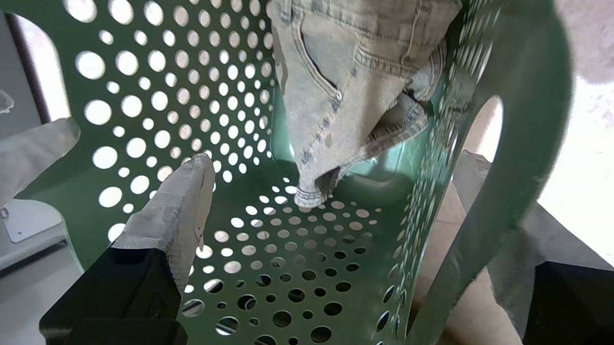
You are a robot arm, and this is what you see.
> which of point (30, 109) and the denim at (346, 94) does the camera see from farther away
point (30, 109)
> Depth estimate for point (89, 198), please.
about 28.0 cm
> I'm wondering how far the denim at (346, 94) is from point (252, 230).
about 19.7 cm
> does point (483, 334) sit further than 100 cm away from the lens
no
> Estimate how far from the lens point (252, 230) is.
about 40.3 cm
